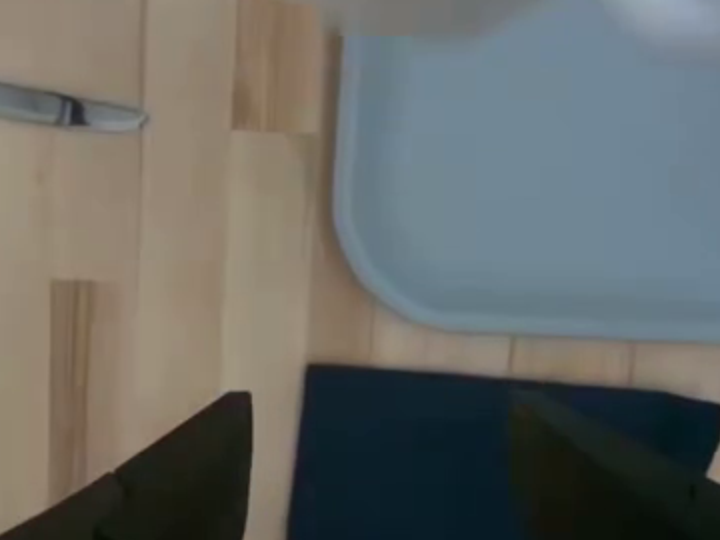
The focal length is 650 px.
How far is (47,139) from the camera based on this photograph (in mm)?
314

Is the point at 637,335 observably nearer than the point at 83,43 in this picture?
No

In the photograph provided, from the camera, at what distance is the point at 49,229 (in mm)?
316

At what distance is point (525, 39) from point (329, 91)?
4.18 inches

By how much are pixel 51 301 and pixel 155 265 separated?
0.181 ft

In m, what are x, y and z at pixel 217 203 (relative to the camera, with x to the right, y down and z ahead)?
(-0.073, -0.034, 0.329)

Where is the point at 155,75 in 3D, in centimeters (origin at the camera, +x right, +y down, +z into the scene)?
(-10.2, -9.7, 32.1)

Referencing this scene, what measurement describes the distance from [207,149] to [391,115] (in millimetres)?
95

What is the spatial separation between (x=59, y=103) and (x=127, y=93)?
0.033 m

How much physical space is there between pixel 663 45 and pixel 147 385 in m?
0.326

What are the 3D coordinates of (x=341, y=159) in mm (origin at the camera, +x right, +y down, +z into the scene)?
(-10, -53, 319)

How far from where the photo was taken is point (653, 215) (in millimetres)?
365

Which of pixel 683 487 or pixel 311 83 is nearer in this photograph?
pixel 683 487

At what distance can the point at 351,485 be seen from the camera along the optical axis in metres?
0.339

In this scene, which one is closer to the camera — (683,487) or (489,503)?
(683,487)

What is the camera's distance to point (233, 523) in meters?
0.090

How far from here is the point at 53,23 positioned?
31.2cm

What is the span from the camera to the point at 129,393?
0.326 meters

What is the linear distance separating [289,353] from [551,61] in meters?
0.205

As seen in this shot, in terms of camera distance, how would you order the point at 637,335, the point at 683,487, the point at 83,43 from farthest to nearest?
1. the point at 637,335
2. the point at 83,43
3. the point at 683,487

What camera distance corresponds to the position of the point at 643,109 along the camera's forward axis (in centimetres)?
36.1

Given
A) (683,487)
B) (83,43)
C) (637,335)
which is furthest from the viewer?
(637,335)

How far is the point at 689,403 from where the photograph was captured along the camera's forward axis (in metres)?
0.362
